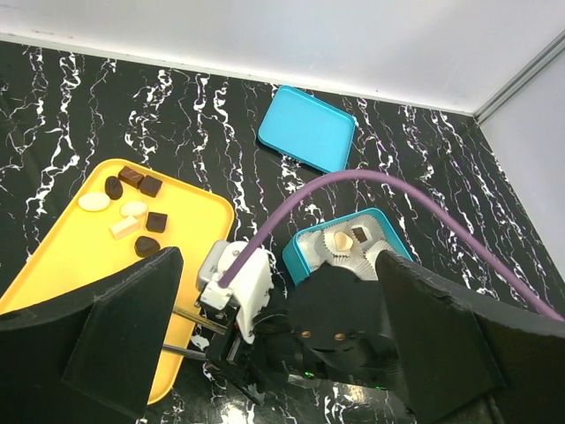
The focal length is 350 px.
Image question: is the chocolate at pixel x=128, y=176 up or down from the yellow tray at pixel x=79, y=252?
up

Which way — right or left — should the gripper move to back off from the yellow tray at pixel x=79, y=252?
right

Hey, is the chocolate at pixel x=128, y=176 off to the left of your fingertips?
yes

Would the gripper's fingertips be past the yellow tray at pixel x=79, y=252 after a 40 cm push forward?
yes

